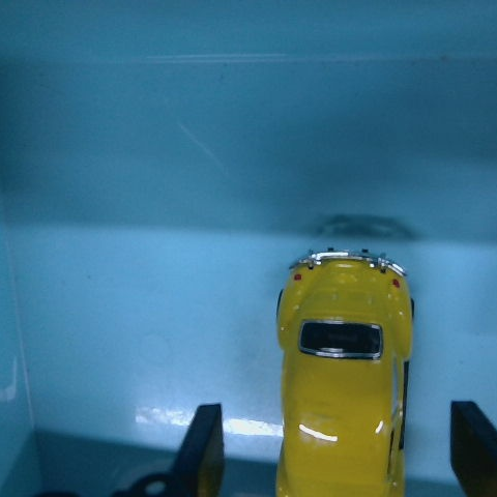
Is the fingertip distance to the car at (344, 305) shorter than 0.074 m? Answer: yes
